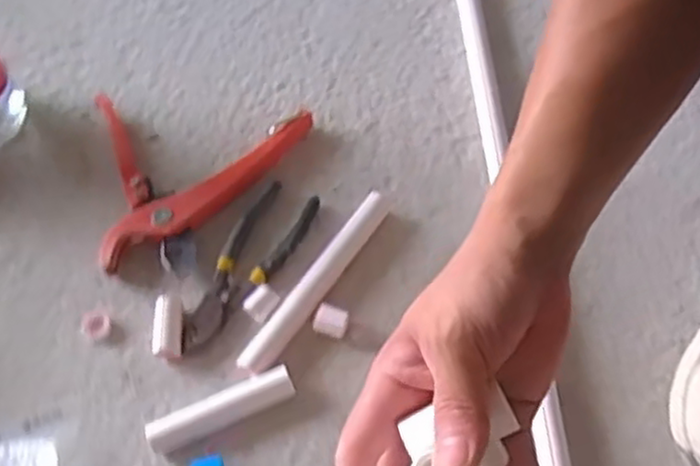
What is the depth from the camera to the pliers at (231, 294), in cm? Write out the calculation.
Edges: (311, 197), (202, 351)
True size across the view ≈ 14.7 cm
Apparent size = √((311 − 202)² + (351 − 197)²) = 189 px
Focal length ≈ 730 px
Depth = focal length × true size ÷ apparent size = 730 × 14.7 ÷ 189 = 56.8 cm
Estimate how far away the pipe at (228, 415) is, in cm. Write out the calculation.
Edges: (148, 444), (291, 379)
True size across the view ≈ 11.1 cm
Apparent size = √((291 − 148)² + (444 − 379)²) = 157 px
Depth = focal length × true size ÷ apparent size = 730 × 11.1 ÷ 157 = 51.6 cm
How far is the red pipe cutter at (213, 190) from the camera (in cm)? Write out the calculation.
Edges: (102, 115), (313, 116)
True size across the view ≈ 17.3 cm
Apparent size = √((313 − 102)² + (116 − 115)²) = 211 px
Depth = focal length × true size ÷ apparent size = 730 × 17.3 ÷ 211 = 59.9 cm
